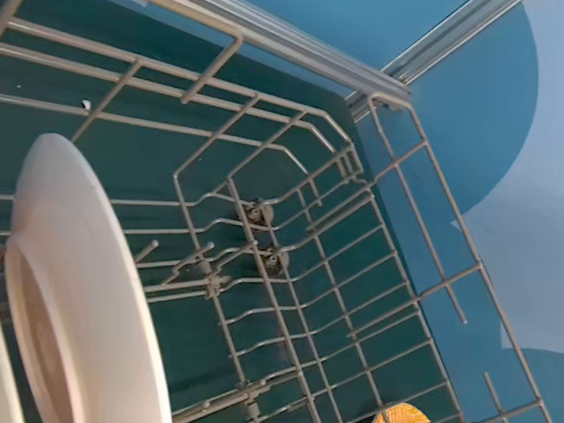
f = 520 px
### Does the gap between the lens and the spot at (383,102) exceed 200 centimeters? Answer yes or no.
no

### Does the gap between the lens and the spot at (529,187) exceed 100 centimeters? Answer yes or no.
no

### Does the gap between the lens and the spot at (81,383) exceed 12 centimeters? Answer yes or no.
yes

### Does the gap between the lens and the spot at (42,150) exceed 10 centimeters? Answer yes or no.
yes

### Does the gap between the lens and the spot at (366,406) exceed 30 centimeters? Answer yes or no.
yes

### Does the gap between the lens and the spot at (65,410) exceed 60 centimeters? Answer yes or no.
no

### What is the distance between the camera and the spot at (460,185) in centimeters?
Roughly 84.2 centimeters.

